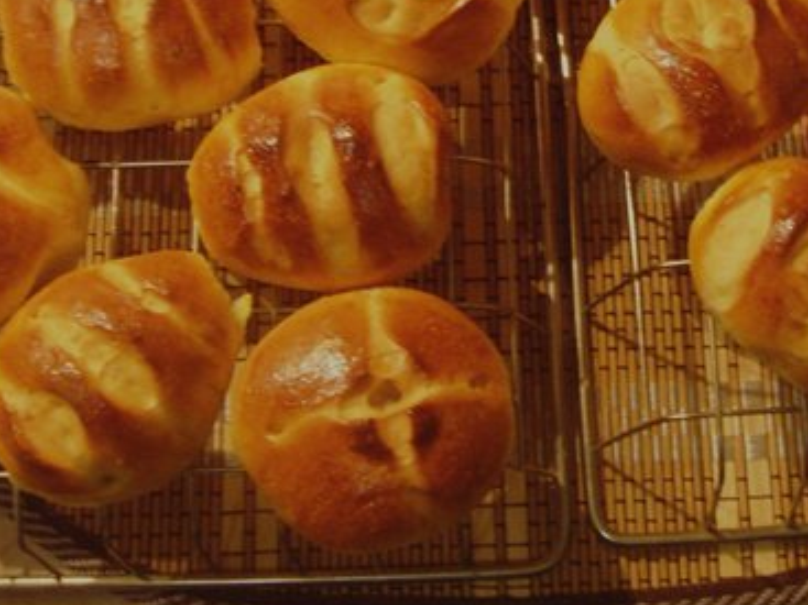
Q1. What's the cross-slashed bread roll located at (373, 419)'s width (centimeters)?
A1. 9.1 centimeters

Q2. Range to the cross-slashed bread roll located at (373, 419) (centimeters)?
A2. 58.9 centimeters

